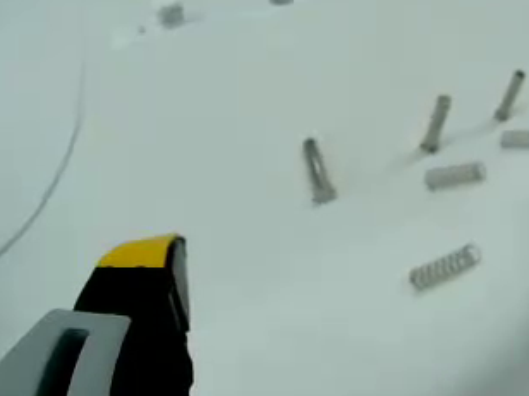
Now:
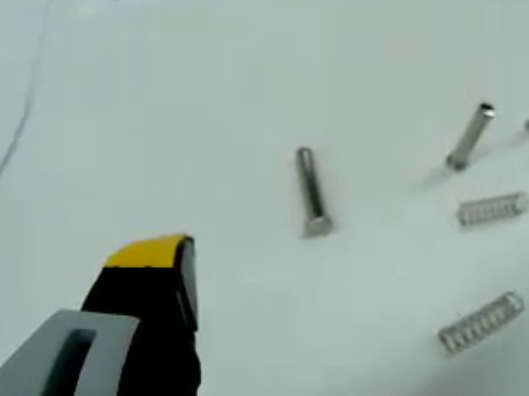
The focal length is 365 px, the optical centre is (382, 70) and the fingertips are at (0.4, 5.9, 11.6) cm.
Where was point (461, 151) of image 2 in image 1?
[431, 137]
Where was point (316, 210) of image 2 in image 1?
[320, 184]
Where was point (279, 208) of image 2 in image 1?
[287, 187]
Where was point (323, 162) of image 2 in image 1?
[326, 147]
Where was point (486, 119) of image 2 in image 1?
[445, 108]
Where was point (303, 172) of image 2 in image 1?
[309, 157]
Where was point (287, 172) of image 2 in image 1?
[295, 158]
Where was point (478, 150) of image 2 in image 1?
[447, 135]
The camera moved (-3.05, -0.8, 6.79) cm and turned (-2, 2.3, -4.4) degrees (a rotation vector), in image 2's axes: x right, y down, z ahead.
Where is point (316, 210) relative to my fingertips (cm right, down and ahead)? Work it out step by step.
In image 1: (320, 184)
Lens distortion: small
With the camera's turn undone = (320, 184) rotated by (2, -2.3, 4.4) degrees = (297, 165)
Disparity in y = 165 - 210 = -45 px
Pixels from centre = 165 - 70 = 95 px
Depth = (focal length * move down - pixels from centre * move ahead) / disparity = (365 * (-0.8) - 95 * 6.79) / (-45) = (-292 - 645.05) / (-45) = -937.05 / (-45) = 20.8 cm
Right of the camera ≈ -4.0 cm
Down from the camera ≈ 8.5 cm
Offset = (right, down, depth) - fingertips = (-4.0, 8.5, 20.8) - (0.4, 5.9, 11.6) = (-4.4, 2.6, 9.2) cm
If I closed now, would that point be between the fingertips? no
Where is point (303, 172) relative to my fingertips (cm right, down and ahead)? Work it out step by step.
In image 1: (309, 157)
Lens distortion: small
With the camera's turn undone = (309, 157) rotated by (2, -2.3, 4.4) degrees = (288, 138)
Disparity in y = 138 - 172 = -34 px
Pixels from centre = 138 - 70 = 68 px
Depth = (focal length * move down - pixels from centre * move ahead) / disparity = (365 * (-0.8) - 68 * 6.79) / (-34) = (-292 - 461.72) / (-34) = -753.72 / (-34) = 22.2 cm
Right of the camera ≈ -5.1 cm
Down from the camera ≈ 6.5 cm
Offset = (right, down, depth) - fingertips = (-5.1, 6.5, 22.2) - (0.4, 5.9, 11.6) = (-5.5, 0.6, 10.6) cm
If I closed now, would that point be between the fingertips? no
